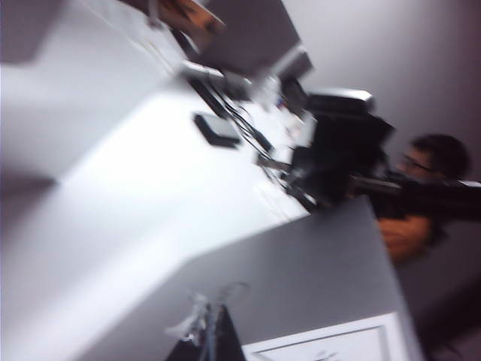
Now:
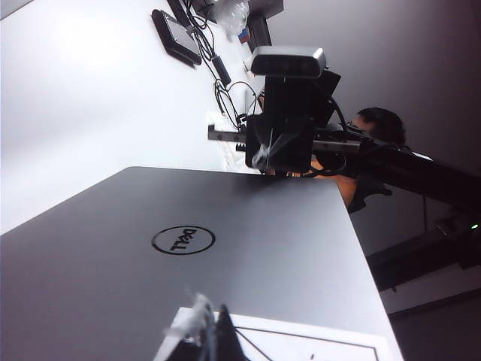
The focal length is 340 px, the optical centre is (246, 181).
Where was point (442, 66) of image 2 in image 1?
out of view
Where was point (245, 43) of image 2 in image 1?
[284, 109]
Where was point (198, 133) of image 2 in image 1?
[250, 208]
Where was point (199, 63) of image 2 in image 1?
[241, 143]
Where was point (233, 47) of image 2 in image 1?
[272, 117]
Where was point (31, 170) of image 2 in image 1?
[106, 286]
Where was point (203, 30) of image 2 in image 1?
[240, 113]
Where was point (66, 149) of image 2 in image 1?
[133, 259]
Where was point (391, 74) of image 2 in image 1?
[438, 98]
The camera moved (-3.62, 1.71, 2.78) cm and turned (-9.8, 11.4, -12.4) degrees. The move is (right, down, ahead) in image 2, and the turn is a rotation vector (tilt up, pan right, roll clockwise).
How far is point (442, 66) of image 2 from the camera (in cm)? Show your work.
In image 1: out of view, so can't triangulate
Depth ≈ 176.7 cm
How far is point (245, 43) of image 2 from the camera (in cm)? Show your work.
In image 1: (284, 109)
Lens distortion: small
Without the rotation = (284, 109) rotated by (9.8, -11.4, 12.4) degrees = (238, 49)
Parallax in x = 238 - 245 = -7 px, too small to triangulate
Depth ≈ 178.3 cm
